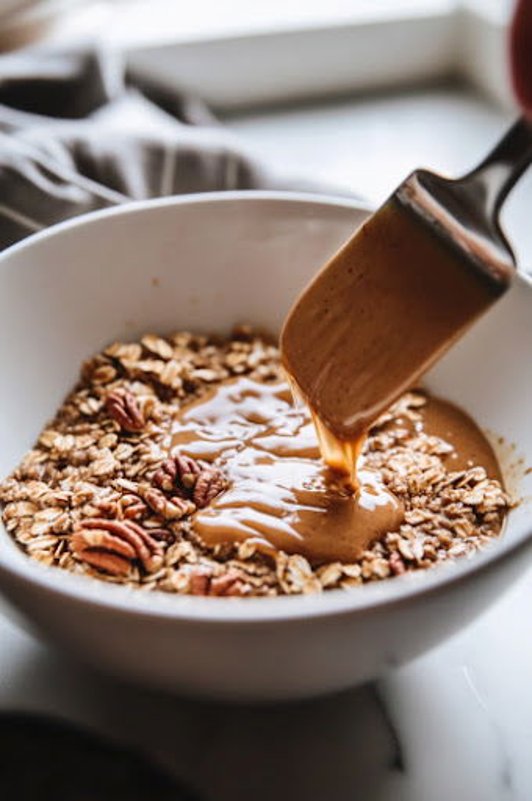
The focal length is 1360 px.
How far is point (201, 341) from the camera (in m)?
0.563
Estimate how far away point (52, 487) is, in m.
0.489
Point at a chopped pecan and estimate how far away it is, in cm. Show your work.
Pixel: (116, 546)
Edges: (72, 537), (161, 556)
Span in the image = sqrt((161 - 72)**2 + (556 - 537)**2) = 91 px
Physical span ~ 3.0 cm
Distance from the camera = focal length * physical span / span in the image = 1360 * 3.0 / 91 = 44.8 cm
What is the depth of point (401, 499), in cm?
47.9
